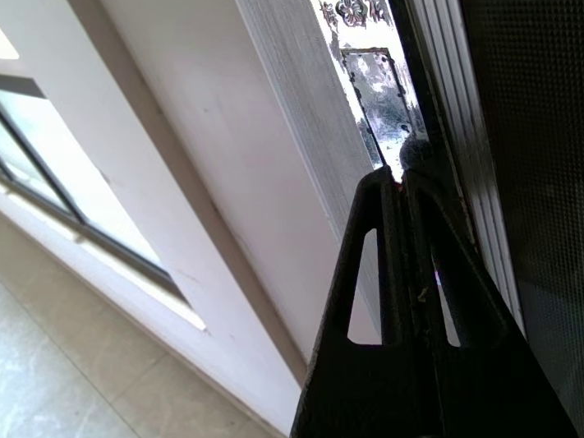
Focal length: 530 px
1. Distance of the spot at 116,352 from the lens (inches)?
97.8
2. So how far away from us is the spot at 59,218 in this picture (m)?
2.630
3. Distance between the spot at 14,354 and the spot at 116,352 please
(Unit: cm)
62.2
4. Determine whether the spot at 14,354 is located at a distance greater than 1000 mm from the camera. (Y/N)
Y
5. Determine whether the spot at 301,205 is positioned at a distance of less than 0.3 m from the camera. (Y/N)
N
